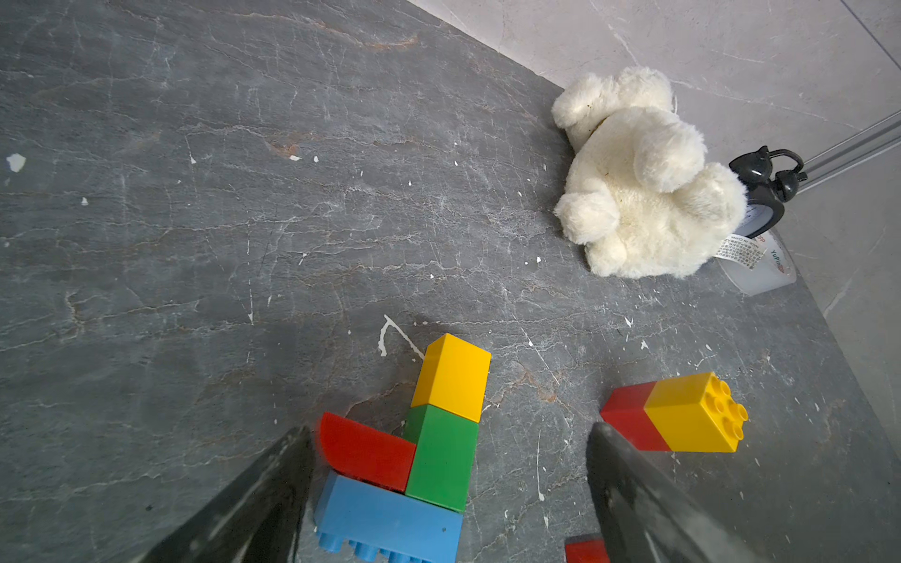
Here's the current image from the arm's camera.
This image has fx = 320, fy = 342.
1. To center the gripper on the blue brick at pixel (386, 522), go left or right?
left
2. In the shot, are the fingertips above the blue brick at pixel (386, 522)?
yes
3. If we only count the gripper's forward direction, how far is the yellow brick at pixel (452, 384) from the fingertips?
roughly 7 cm
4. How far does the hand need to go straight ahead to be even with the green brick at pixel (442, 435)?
roughly 5 cm
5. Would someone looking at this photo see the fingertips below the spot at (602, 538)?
no
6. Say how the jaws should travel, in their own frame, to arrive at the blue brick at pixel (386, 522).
left 3 cm, down 7 cm and forward 1 cm
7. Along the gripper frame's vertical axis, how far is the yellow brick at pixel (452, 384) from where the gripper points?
down 4 cm
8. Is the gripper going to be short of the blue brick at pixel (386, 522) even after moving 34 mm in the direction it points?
no
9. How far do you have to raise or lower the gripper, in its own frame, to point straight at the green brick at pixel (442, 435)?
down 6 cm
